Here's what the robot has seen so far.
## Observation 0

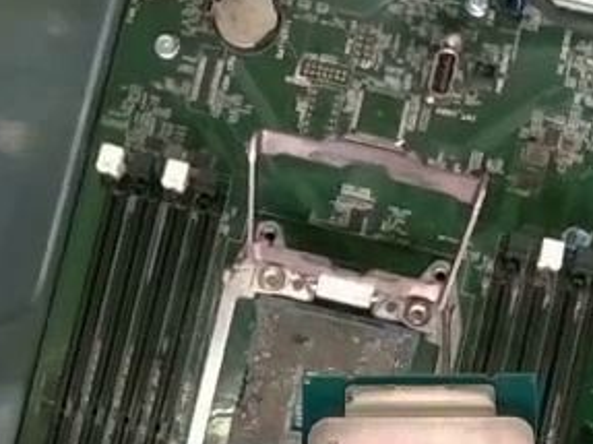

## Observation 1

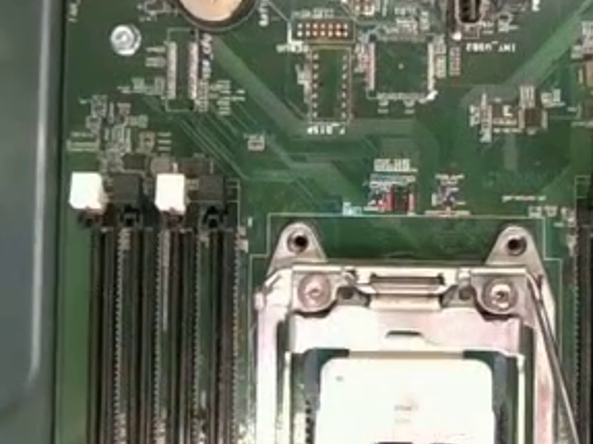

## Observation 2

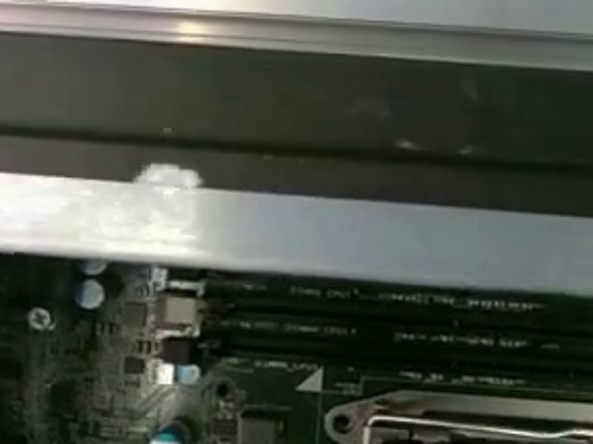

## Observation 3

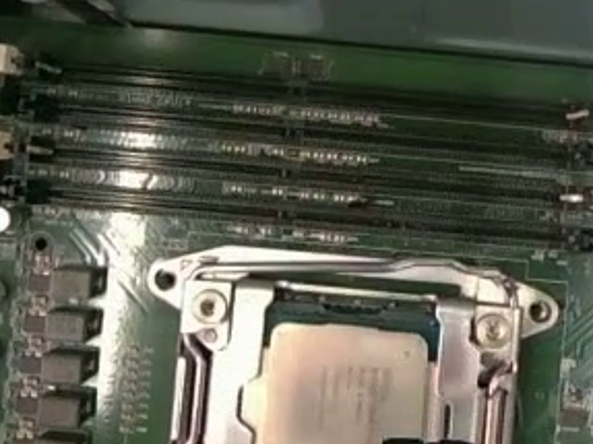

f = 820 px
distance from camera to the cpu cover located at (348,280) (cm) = 21
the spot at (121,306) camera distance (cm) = 21
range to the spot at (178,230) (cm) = 21
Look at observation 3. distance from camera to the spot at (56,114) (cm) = 21
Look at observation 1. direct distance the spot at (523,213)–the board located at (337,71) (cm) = 6
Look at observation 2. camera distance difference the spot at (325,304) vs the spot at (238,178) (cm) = 15
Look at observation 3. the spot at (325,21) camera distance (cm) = 19
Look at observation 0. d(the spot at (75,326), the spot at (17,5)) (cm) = 11
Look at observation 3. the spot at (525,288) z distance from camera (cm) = 20
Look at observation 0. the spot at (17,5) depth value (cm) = 20
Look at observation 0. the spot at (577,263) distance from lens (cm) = 24
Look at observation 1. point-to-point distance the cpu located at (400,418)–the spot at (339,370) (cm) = 2
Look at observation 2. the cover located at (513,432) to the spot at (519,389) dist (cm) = 1
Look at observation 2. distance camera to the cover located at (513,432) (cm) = 21
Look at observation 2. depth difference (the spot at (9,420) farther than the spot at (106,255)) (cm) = 16
